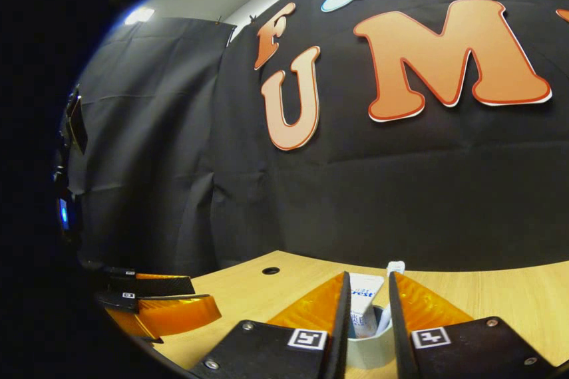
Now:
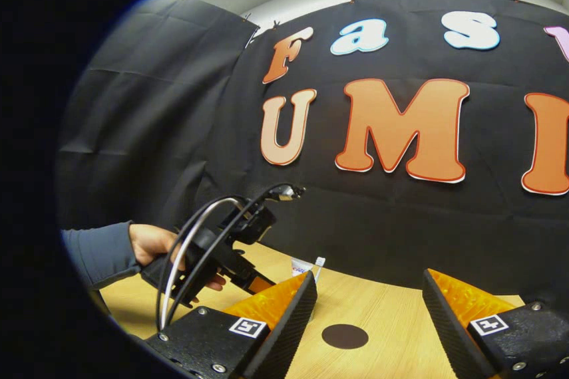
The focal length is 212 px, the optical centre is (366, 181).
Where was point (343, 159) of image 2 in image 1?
[380, 107]
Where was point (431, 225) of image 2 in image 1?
[533, 171]
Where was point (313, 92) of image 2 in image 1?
[316, 49]
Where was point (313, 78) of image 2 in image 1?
[310, 39]
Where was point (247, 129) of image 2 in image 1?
[250, 124]
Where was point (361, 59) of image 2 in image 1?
[361, 6]
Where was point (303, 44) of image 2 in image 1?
[288, 19]
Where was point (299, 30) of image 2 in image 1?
[279, 9]
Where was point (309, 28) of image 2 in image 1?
[291, 4]
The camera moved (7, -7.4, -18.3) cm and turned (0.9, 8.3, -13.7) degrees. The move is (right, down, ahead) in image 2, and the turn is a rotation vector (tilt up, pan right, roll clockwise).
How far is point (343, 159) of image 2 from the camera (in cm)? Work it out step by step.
In image 1: (380, 107)
Lens distortion: too large to triangulate
Depth by eye ≈ 56.3 cm
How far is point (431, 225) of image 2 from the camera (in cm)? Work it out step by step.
In image 1: (533, 171)
Lens distortion: too large to triangulate
Depth by eye ≈ 48.8 cm
